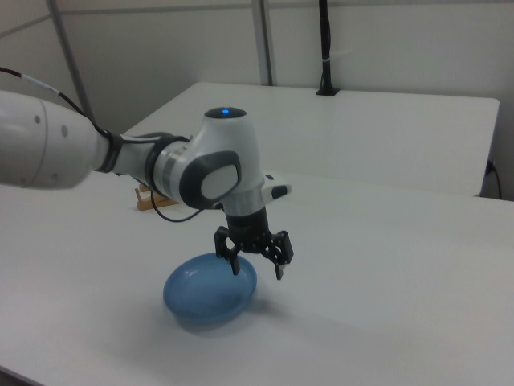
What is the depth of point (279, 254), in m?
0.922
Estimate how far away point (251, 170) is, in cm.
80.8
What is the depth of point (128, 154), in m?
0.768
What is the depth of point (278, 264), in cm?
90.8
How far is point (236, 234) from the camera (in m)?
0.870
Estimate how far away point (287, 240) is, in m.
0.894
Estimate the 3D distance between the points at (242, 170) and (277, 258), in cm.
20.6
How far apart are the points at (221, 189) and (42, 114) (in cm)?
28.5
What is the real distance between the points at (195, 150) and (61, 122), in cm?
21.7
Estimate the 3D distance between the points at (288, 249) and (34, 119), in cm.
51.1
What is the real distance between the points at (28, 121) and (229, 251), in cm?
49.9
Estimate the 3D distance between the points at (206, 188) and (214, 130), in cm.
9.1
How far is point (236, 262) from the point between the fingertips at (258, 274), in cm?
4.9
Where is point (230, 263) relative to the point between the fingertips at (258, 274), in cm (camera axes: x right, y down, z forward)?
-5.5, -2.2, -0.1
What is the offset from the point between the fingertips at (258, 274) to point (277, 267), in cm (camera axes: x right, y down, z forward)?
3.6, -2.1, -4.3
